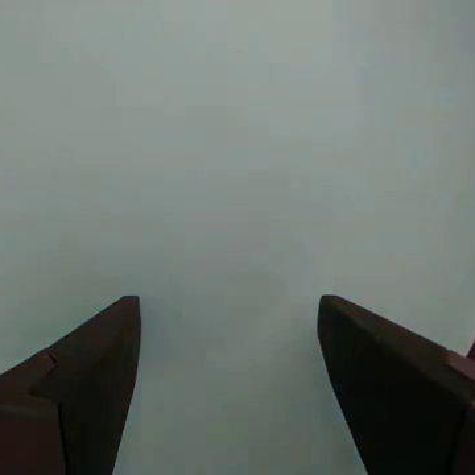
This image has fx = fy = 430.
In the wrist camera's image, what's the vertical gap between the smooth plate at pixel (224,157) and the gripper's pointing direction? up 0.035m
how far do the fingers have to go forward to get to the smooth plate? 0.025m
